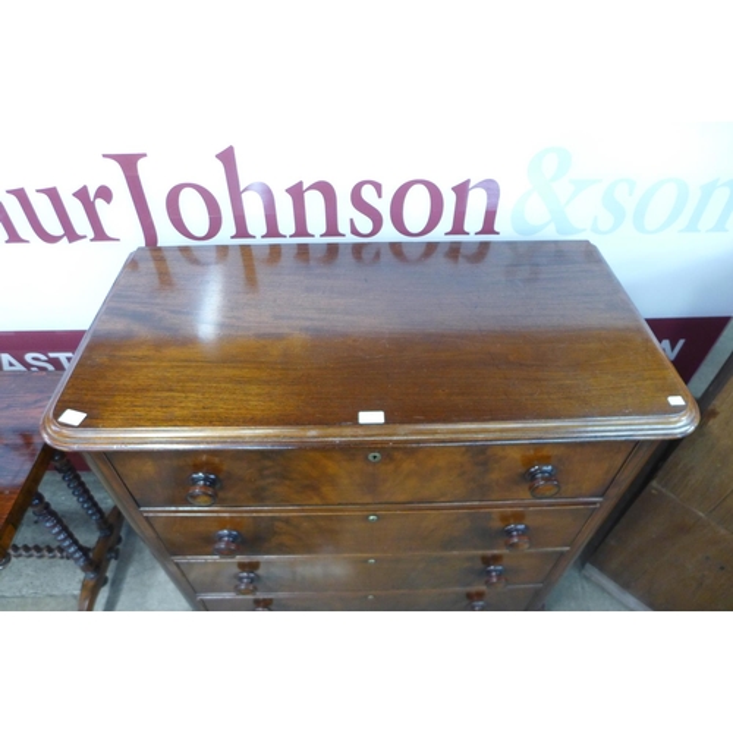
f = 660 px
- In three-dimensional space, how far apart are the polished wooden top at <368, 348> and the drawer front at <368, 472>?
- 22.1 cm
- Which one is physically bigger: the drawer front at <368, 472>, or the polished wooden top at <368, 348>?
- the polished wooden top
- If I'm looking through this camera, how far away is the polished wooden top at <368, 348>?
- 119.1 cm
